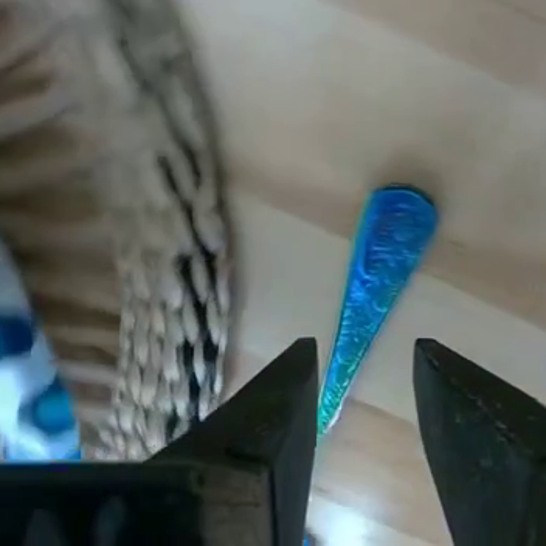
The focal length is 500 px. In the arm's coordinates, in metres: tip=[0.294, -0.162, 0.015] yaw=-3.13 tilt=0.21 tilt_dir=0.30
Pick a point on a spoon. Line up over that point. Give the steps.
Spoon: pixel (366, 298)
Going straight down, the gripper lands at: (375, 319)
Error right in the image ≈ -0.003 m
Error up in the image ≈ 0.006 m
Image right, in the arm's axes = (cos(yaw), sin(yaw)) = (cos(-3.13), sin(-3.13)) = (-1.000, -0.012)
Image up, in the arm's axes = (-sin(yaw), cos(yaw)) = (0.012, -1.000)
Move = error right × image right + error up × image up = -0.003 × (-1.000, -0.012) + 0.006 × (0.012, -1.000) = (0.003, -0.006) m
New position = tip + move = (0.294, -0.162) + (0.003, -0.006) = (0.297, -0.168) m
Distance to move = √(0.003² + (-0.006)²) = 0.007 m
Lined up already (within 0.02 m)? 0.007 < 0.02, so yes
